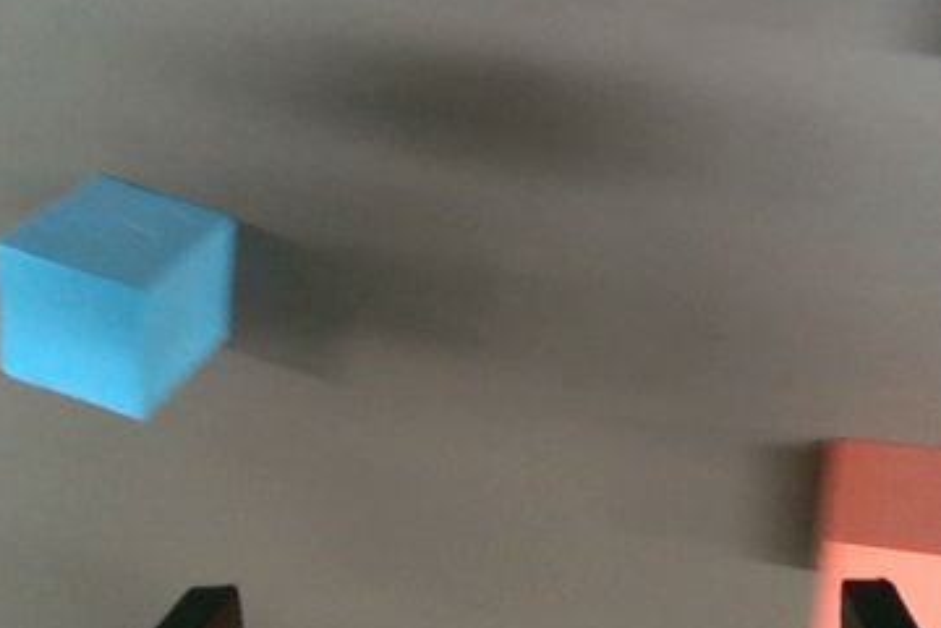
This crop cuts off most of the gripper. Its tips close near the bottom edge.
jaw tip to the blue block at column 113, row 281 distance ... 25.6 centimetres.
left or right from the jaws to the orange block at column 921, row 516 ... Right.
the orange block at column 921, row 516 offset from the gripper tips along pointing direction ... 18.2 centimetres.
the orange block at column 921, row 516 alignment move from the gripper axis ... Right 12.1 centimetres, down 6.1 centimetres.
